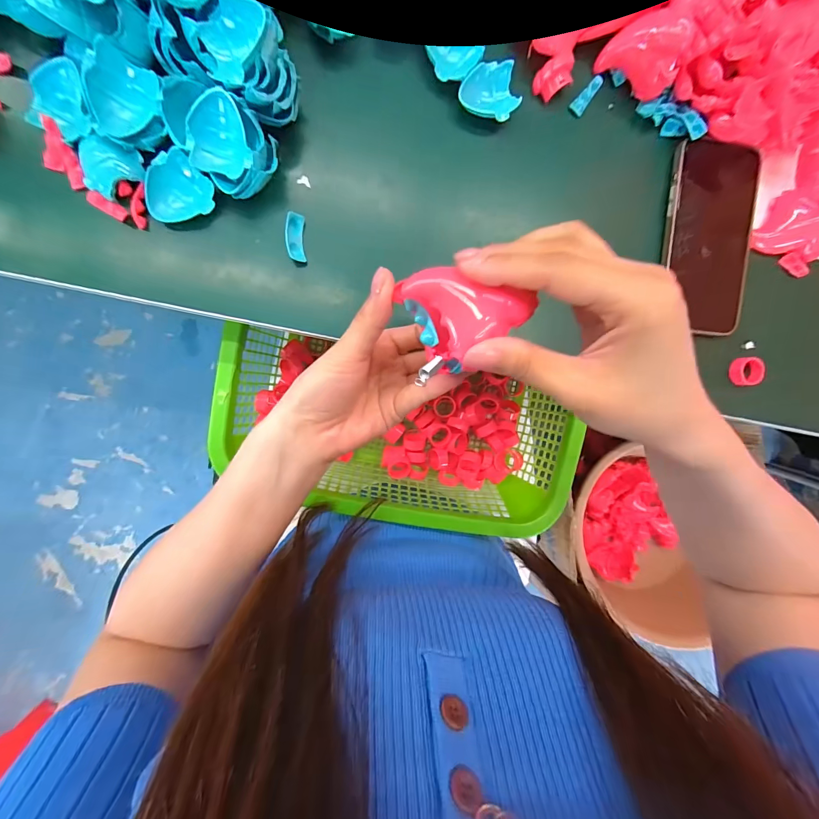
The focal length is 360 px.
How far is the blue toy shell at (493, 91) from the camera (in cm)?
27.1
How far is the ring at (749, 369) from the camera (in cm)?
33.3
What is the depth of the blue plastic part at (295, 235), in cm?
26.3
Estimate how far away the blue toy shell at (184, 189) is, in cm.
24.2
